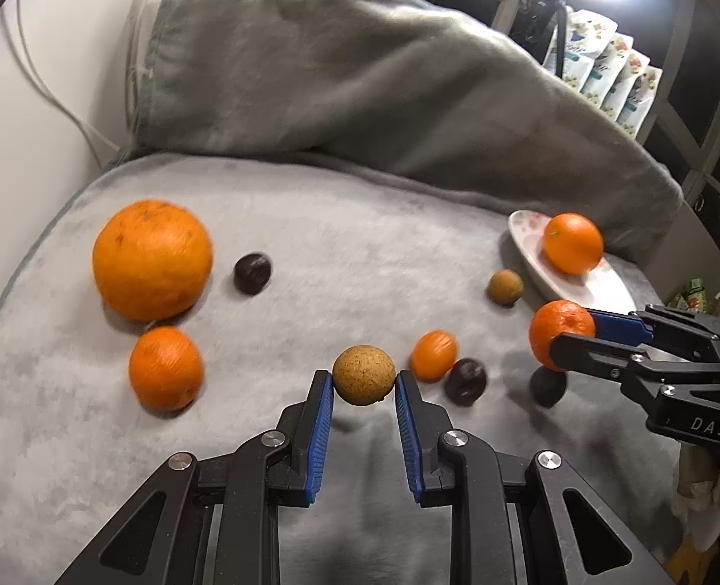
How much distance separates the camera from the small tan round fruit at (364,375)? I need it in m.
0.110 metres

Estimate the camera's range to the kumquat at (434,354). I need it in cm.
15.8 centimetres

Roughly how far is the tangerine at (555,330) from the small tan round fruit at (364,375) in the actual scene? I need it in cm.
10.7 centimetres

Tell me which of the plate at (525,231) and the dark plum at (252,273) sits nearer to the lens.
the dark plum

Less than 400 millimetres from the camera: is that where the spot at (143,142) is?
yes

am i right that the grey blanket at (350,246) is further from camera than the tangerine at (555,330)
yes

